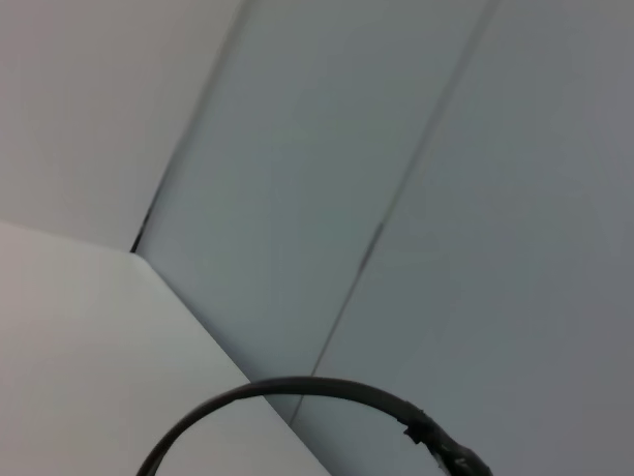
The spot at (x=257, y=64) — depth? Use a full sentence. The z-distance from the camera to the spot at (x=257, y=64) is 0.743 m.
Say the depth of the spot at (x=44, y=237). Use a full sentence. The camera is separated from the spot at (x=44, y=237) by 0.763 m.
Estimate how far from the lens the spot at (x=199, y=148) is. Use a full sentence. The spot at (x=199, y=148) sits 0.801 m from the camera.
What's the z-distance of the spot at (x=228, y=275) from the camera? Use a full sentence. The picture puts the spot at (x=228, y=275) at a depth of 0.699 m.
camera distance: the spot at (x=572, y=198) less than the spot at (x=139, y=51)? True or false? true
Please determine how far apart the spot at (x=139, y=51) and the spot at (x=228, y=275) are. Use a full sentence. From the spot at (x=139, y=51) to the spot at (x=228, y=275) it is 0.289 m.
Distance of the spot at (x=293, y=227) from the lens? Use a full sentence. The picture puts the spot at (x=293, y=227) at a depth of 0.635 m.
